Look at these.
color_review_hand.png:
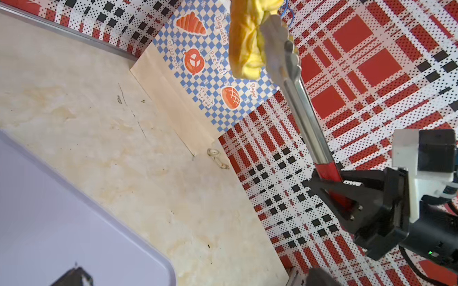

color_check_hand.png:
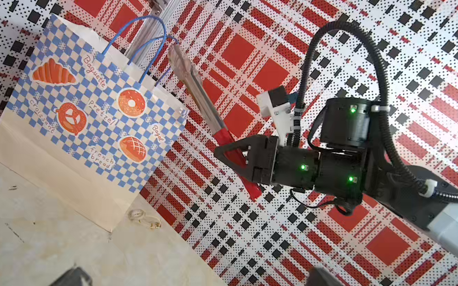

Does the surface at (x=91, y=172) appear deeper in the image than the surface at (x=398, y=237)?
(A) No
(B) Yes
A
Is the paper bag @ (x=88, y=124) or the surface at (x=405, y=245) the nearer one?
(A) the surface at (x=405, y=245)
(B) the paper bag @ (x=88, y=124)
B
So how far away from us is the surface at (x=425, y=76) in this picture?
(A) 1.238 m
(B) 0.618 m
B
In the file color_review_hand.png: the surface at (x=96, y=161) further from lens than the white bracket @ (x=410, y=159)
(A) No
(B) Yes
B
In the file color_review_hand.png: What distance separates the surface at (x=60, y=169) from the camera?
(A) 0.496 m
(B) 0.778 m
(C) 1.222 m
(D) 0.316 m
D
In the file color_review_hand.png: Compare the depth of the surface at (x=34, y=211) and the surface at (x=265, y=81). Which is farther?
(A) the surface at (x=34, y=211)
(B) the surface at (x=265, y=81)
B
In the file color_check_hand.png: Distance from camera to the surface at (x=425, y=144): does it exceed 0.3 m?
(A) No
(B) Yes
B
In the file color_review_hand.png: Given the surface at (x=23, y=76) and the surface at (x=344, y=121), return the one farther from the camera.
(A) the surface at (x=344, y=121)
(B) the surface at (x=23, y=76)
A
